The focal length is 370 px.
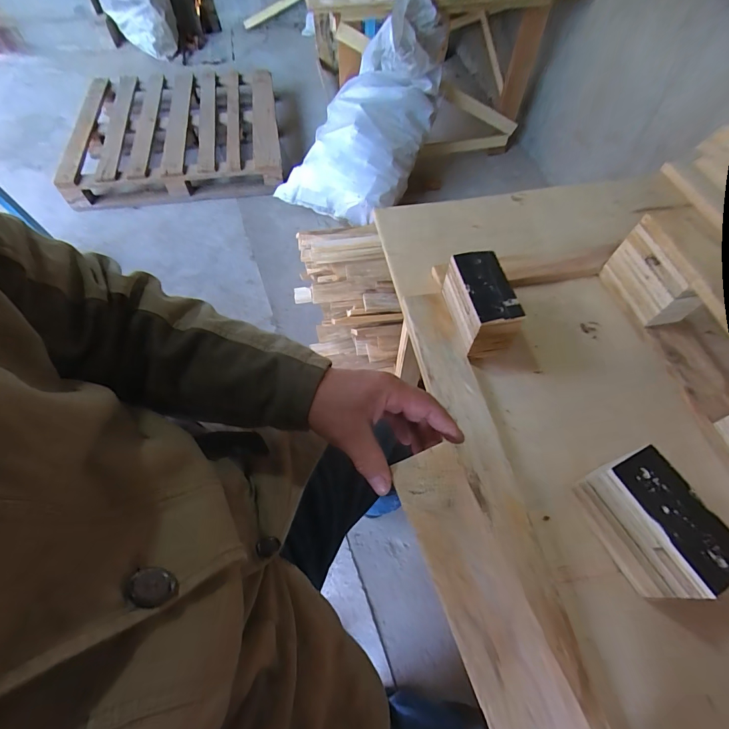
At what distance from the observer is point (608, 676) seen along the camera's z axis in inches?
13.71

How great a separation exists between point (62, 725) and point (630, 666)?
45.0 cm

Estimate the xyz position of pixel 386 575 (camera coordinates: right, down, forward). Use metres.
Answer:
(0.055, 0.520, 0.917)

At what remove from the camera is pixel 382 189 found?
1437mm

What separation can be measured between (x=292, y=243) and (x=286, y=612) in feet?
4.68

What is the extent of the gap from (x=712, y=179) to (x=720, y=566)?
2.401 feet

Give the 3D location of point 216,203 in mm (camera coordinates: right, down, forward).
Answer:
(-644, -702, 1621)

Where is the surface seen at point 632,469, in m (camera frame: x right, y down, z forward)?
(0.257, 0.101, 0.357)

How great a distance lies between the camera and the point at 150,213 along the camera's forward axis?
158.7 centimetres

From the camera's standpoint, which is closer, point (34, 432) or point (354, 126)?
point (34, 432)

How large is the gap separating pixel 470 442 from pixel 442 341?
0.477ft

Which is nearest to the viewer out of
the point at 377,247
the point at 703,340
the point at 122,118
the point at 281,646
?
the point at 281,646

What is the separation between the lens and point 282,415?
340 mm

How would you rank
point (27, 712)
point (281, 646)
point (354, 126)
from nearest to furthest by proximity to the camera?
point (27, 712) → point (281, 646) → point (354, 126)

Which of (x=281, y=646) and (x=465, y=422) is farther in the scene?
(x=465, y=422)

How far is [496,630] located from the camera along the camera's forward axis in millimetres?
262

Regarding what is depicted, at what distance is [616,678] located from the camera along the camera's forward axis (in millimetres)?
348

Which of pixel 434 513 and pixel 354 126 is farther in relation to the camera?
pixel 354 126

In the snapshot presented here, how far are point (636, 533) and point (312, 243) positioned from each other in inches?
43.51

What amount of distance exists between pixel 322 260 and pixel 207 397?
0.91 metres

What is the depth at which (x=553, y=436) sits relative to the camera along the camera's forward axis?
46.7 centimetres

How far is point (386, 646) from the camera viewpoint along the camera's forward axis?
832mm

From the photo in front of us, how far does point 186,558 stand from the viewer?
20.1 centimetres
